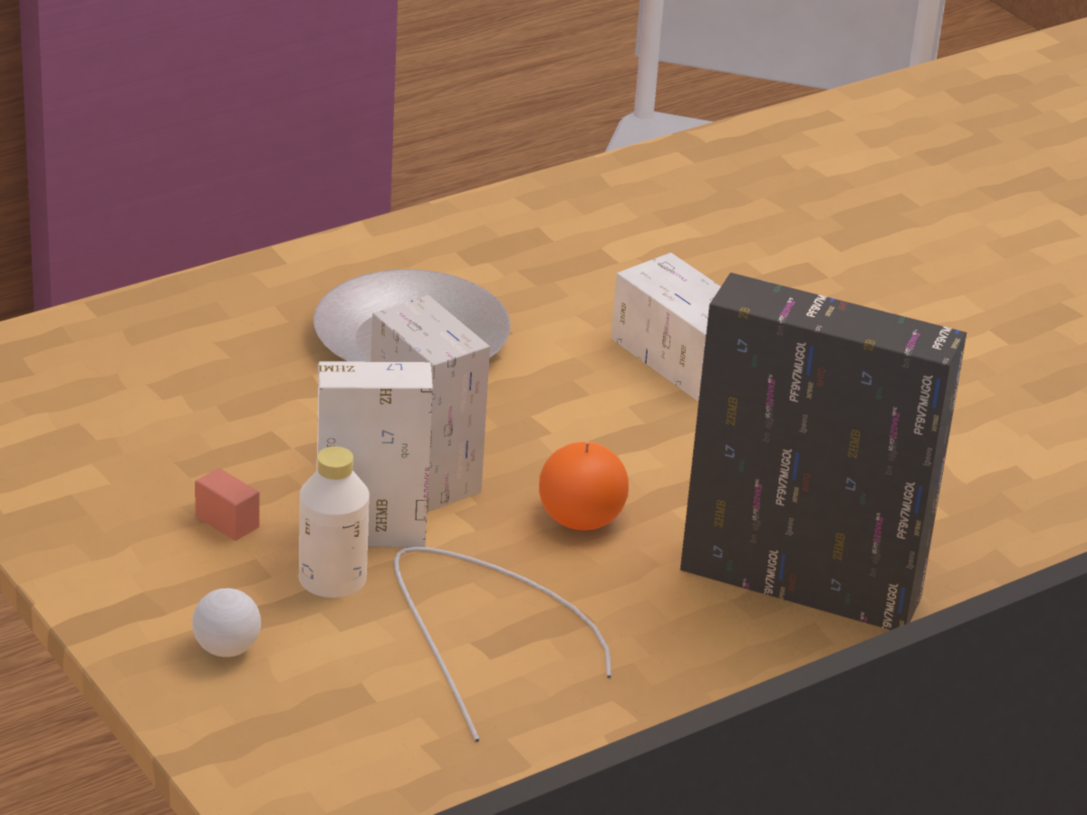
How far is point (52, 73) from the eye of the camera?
408.4 cm

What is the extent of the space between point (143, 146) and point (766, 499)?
2.02 m

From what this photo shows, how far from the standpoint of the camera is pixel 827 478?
240.4 centimetres

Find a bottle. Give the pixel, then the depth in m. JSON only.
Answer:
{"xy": [333, 527], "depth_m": 2.411}

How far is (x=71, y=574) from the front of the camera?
96.80 inches

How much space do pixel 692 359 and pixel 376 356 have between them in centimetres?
33.4

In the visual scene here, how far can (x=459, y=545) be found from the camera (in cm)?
252.5

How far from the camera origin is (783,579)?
97.51 inches

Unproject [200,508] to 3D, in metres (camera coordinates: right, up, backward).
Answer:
(-0.302, -0.089, -2.525)

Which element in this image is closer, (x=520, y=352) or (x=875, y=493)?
(x=875, y=493)

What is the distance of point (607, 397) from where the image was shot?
2.73 m

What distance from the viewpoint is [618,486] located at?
252.1cm

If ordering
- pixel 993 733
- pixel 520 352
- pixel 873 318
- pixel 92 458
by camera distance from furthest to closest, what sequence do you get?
pixel 520 352 > pixel 92 458 > pixel 873 318 > pixel 993 733

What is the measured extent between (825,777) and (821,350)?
1.293ft

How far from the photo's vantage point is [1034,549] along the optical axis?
2.57 meters

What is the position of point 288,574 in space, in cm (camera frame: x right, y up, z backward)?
(-22.0, -14.4, -247.7)

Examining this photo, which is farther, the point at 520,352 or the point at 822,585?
the point at 520,352

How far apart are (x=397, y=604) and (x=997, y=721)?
1.773 ft
